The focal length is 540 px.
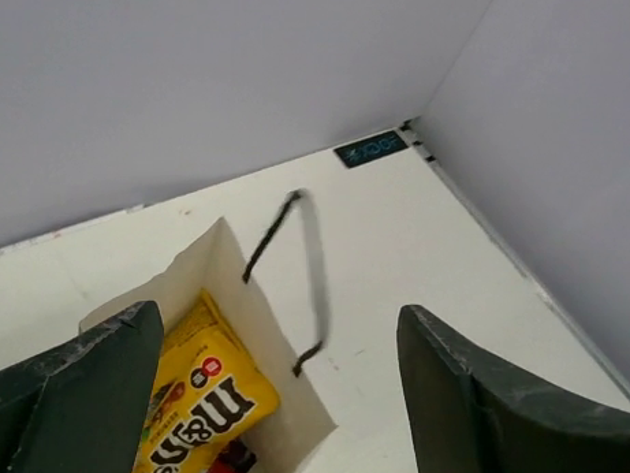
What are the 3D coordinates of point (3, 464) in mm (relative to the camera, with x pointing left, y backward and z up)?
(43, -71, -32)

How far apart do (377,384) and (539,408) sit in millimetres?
446

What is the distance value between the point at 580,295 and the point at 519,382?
0.628 metres

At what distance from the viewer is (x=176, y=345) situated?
34.7 centimetres

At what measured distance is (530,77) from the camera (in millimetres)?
614

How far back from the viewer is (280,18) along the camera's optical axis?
452 millimetres

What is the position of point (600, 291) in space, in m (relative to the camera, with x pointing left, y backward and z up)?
(-0.330, -0.626, -0.064)

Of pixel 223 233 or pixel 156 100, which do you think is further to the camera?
pixel 156 100

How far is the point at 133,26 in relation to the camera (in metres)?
0.375

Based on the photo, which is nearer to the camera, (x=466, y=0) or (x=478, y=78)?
(x=466, y=0)

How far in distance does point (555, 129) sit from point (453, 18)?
0.551ft

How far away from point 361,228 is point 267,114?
165 millimetres

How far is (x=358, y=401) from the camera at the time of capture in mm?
492

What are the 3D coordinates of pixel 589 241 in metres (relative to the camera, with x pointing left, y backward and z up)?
(-0.312, -0.619, -0.006)

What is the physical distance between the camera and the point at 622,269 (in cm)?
59.9

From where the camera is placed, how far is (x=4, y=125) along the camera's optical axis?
0.377 meters

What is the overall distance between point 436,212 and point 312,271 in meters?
0.192

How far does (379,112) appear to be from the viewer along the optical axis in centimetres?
68.2

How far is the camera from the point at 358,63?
1.879ft

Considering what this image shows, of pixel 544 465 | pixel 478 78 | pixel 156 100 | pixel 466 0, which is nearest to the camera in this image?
pixel 544 465

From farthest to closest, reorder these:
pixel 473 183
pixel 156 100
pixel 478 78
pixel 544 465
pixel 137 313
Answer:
pixel 473 183 → pixel 478 78 → pixel 156 100 → pixel 137 313 → pixel 544 465

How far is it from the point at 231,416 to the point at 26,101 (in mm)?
261

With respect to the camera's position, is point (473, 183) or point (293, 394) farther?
point (473, 183)
